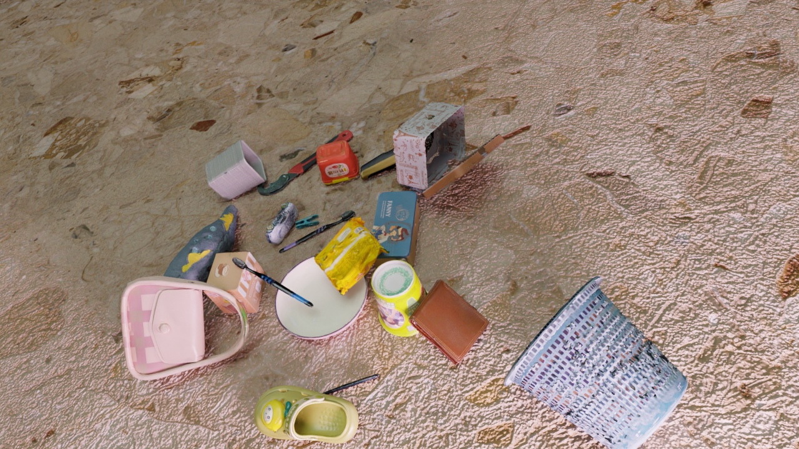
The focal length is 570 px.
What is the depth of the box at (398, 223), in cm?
119.4
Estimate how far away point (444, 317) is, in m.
1.010
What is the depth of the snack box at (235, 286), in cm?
117.8
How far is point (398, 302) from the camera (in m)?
1.002
